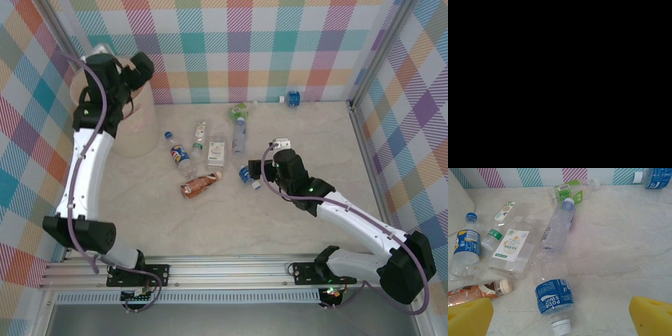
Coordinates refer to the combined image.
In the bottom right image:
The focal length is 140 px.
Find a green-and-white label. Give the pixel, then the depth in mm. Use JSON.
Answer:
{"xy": [500, 218], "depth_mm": 372}

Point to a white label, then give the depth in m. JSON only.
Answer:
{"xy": [513, 248], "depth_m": 0.318}

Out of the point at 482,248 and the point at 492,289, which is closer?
the point at 492,289

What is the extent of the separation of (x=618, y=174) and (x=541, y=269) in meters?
0.412

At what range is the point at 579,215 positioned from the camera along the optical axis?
0.413 metres

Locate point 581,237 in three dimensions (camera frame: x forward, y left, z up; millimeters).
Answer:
(367, -63, 40)

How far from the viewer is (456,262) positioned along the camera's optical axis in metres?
0.318

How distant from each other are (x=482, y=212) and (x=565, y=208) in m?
0.321

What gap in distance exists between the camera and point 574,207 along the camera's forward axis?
389 mm

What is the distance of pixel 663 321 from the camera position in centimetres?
6.4

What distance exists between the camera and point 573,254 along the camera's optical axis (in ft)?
1.124

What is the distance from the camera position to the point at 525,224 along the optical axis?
0.355 metres

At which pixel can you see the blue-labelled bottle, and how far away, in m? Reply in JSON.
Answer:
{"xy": [552, 295], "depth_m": 0.232}

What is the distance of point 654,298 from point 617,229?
18.0cm

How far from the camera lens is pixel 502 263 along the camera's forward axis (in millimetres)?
299

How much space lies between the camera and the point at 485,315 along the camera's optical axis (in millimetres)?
85

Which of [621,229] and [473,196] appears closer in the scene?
[621,229]

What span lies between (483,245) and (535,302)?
0.204 meters

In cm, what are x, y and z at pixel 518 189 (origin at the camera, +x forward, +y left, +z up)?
(54.6, 15.9, 25.3)

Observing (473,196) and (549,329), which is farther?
(473,196)
